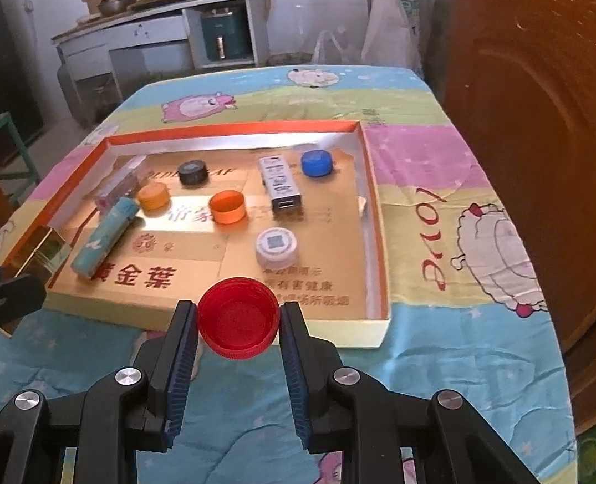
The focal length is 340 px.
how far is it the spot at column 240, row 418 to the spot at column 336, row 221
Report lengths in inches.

About 6.4 inches.

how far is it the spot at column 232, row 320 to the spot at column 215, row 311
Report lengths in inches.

About 0.3 inches.

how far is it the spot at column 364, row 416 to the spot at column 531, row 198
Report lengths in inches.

About 26.5 inches.

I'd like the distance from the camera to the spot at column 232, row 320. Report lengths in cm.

About 12.3 centimetres.

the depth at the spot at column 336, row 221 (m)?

About 0.268 metres.

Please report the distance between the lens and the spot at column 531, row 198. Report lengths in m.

About 0.556 metres.

